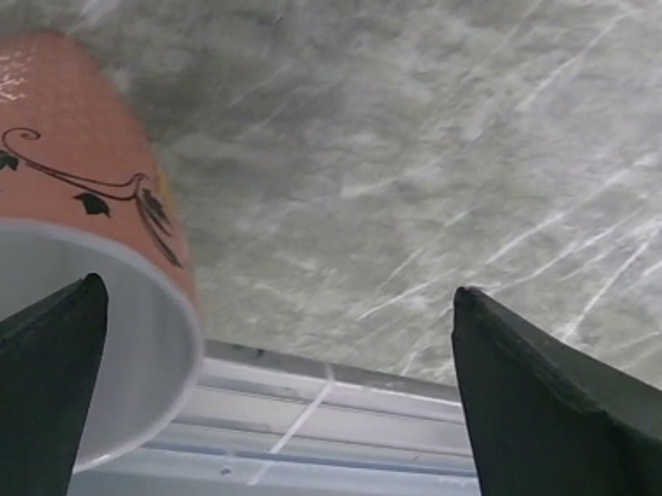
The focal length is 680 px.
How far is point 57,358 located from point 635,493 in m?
0.094

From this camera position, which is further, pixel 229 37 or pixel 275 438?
pixel 275 438

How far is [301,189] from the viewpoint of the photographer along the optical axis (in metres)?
0.256

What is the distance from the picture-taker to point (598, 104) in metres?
0.268

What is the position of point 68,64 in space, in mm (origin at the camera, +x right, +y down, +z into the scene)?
(-69, -48, 172)

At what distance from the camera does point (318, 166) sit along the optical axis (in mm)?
251

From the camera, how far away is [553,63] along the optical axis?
248 millimetres

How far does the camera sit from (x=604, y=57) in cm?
25.3

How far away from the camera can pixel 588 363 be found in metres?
0.099

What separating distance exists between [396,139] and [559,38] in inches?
2.66

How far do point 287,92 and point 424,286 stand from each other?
0.413 ft

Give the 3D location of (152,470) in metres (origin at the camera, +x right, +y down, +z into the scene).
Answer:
(-0.093, 0.116, 0.353)

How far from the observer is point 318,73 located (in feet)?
0.736

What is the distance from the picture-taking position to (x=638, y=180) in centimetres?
30.4

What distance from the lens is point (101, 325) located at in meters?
0.145

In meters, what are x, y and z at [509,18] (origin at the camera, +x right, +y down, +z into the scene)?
(0.061, -0.079, 0.230)

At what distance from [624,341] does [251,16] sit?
29.8cm

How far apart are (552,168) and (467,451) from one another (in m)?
0.217

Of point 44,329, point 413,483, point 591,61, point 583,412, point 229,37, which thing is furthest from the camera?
point 413,483

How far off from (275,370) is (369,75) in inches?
6.12

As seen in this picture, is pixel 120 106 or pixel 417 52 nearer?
pixel 120 106

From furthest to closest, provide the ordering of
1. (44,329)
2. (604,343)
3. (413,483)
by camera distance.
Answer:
(413,483) > (604,343) > (44,329)

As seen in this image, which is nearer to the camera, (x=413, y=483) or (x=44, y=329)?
(x=44, y=329)
